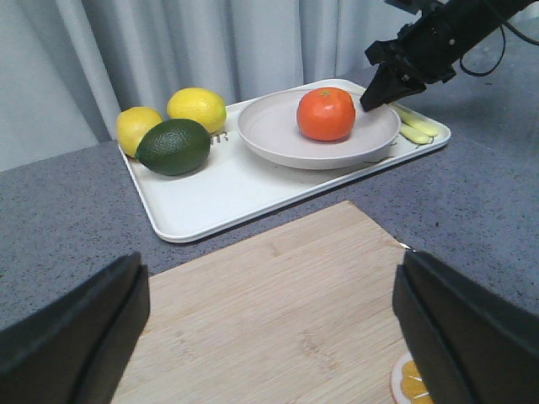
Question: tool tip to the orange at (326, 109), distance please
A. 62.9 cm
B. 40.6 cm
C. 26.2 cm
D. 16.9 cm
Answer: B.

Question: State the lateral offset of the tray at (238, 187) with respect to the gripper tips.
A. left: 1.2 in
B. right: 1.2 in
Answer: A.

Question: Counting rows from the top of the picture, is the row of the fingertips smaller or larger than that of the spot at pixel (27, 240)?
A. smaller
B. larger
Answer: B.

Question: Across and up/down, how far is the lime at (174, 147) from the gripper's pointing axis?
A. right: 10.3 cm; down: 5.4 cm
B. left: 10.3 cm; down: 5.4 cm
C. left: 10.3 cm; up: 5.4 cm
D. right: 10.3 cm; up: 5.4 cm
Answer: B.

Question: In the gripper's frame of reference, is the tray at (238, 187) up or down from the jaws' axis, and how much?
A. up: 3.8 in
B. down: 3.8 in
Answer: B.

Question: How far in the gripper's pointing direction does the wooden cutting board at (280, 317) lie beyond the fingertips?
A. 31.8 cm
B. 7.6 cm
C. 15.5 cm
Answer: C.

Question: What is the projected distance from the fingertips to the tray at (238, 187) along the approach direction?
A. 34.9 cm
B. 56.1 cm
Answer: A.

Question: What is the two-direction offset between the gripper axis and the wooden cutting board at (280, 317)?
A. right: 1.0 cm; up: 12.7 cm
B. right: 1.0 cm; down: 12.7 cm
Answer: B.

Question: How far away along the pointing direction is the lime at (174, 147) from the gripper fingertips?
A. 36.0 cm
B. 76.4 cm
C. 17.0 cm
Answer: A.

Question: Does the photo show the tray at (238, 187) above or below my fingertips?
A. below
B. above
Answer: B.

